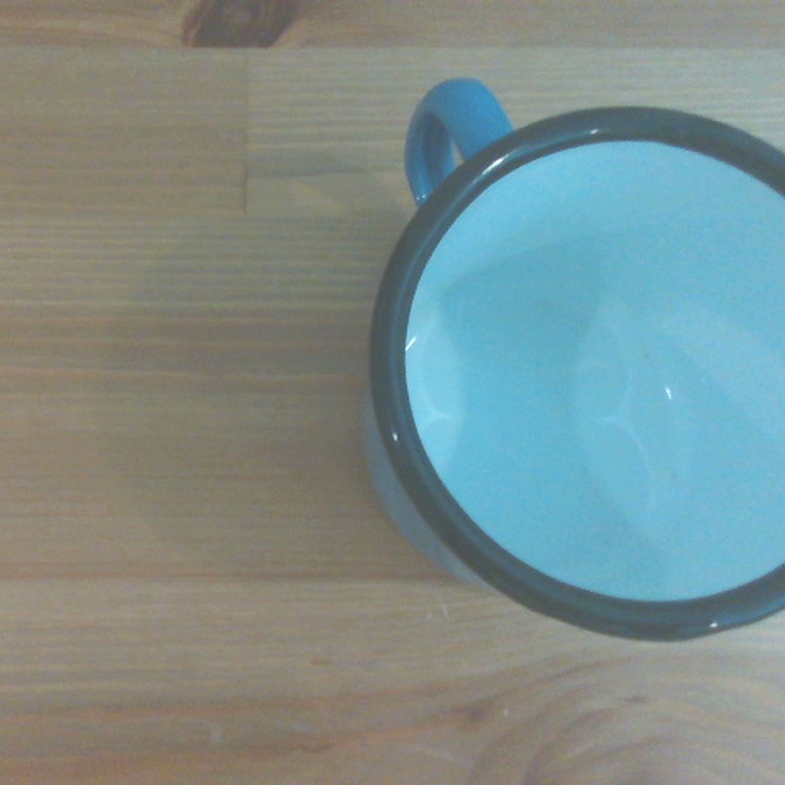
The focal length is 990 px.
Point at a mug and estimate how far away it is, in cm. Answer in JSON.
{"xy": [591, 367], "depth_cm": 23.9}
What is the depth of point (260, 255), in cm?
25.2
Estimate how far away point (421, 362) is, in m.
0.24
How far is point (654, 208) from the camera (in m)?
0.19
